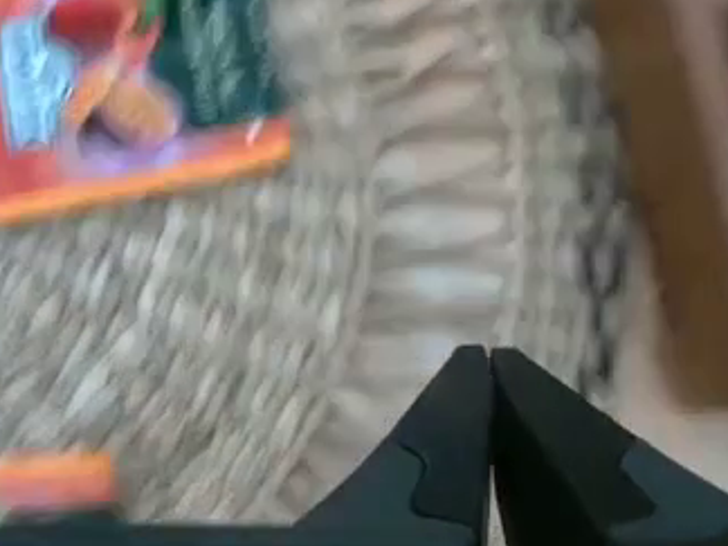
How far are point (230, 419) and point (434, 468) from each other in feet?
0.344

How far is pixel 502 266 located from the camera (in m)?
0.170

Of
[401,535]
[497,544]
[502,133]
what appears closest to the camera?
[401,535]

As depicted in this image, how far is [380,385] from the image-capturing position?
0.166 meters

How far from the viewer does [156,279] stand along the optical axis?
0.172 metres

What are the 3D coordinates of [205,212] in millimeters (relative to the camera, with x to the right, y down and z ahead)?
(-37, -14, 175)

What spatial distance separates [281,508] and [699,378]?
0.096m

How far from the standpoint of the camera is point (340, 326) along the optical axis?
0.169 metres

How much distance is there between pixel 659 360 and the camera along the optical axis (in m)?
0.168

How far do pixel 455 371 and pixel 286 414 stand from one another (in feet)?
0.255

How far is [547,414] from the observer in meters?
0.080

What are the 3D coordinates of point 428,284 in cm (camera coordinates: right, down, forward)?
(1.5, 0.3, 17.1)

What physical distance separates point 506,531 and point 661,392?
0.300 feet

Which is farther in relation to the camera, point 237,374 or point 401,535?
point 237,374

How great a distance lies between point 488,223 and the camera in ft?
0.566

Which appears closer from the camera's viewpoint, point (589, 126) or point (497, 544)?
point (497, 544)

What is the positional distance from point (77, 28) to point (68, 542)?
17.1cm

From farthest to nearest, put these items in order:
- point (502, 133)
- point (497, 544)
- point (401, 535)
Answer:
point (502, 133), point (497, 544), point (401, 535)

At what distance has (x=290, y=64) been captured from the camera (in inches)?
7.16

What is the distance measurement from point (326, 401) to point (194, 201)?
5.6 cm

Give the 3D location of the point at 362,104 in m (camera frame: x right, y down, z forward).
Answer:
(0.000, -0.042, 0.180)

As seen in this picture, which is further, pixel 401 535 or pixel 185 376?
pixel 185 376

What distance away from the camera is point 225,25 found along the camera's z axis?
0.597ft
